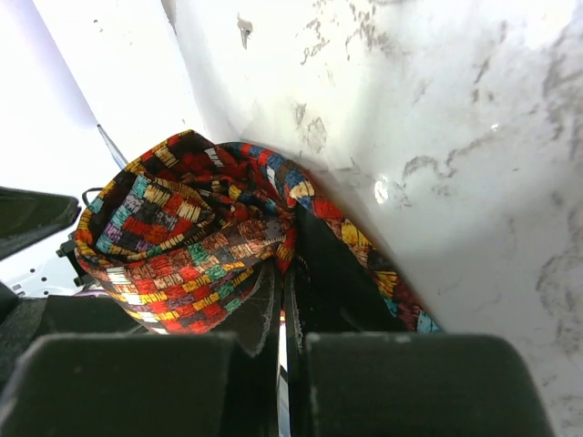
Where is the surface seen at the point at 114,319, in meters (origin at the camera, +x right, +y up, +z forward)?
(-0.094, -0.053, 0.189)

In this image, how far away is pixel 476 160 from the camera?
0.058 m

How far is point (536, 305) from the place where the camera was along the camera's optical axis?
0.063 meters

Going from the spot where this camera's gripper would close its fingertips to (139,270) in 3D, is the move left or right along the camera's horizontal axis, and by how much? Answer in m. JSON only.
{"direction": "left", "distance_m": 0.048}

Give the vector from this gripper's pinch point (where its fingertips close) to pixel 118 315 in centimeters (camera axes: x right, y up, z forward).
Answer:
(-9.0, -3.1, 4.2)

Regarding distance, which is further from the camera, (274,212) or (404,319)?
(274,212)

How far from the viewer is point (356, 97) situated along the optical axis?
0.074m

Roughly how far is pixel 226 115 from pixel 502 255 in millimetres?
107

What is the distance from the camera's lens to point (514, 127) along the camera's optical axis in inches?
1.98

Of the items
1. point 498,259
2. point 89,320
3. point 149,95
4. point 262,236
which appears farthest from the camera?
point 149,95

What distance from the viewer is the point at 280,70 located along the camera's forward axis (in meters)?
0.091

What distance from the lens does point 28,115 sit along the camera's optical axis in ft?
2.149

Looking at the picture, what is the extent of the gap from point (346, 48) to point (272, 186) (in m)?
0.055

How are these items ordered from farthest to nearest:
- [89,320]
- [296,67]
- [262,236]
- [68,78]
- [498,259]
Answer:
[68,78]
[89,320]
[262,236]
[296,67]
[498,259]

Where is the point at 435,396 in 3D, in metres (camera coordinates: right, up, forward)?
(0.013, -0.015, 0.031)

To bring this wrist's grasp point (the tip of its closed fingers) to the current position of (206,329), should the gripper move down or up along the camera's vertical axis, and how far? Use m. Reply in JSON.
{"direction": "down", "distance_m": 0.021}

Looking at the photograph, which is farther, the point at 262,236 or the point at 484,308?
the point at 262,236

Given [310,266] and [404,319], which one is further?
[310,266]

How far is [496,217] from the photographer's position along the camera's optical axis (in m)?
0.060

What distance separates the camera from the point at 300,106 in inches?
3.64

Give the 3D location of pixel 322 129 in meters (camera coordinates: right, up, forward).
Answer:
(0.008, 0.022, 0.089)

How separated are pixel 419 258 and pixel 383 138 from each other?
0.098 ft

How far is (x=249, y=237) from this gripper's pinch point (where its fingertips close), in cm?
3.6

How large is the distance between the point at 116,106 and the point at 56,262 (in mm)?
349

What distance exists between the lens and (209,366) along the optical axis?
32 millimetres

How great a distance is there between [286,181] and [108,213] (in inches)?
2.95
